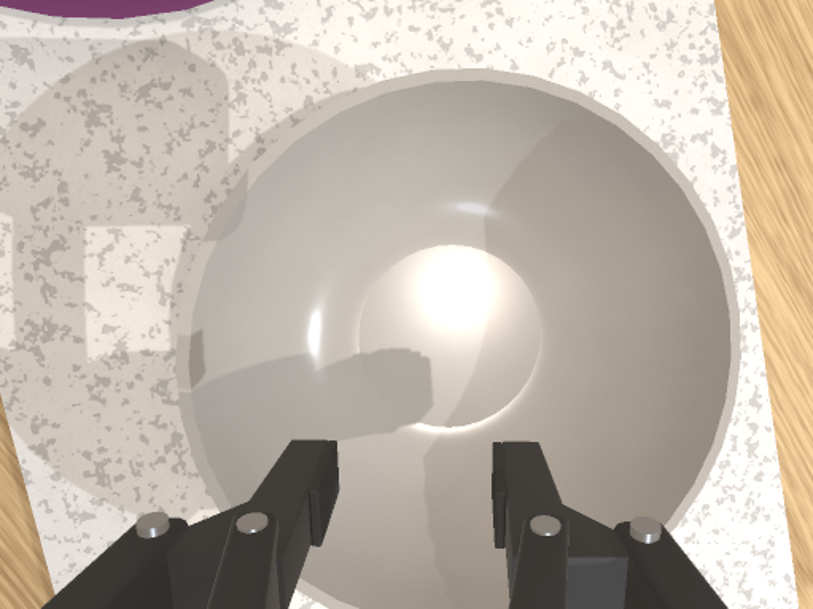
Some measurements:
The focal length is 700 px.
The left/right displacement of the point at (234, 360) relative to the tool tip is five centimetres to the left.
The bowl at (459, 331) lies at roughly twenty-two centimetres from the camera.
